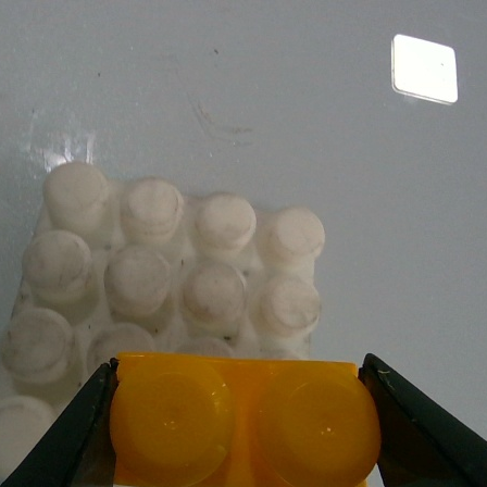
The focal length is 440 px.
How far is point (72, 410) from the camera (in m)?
0.083
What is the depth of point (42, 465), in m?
0.069
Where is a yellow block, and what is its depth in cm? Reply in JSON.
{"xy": [205, 423], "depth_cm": 8.4}
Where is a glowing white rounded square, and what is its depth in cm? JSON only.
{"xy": [423, 65], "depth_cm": 26.5}
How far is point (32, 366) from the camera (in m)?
0.152
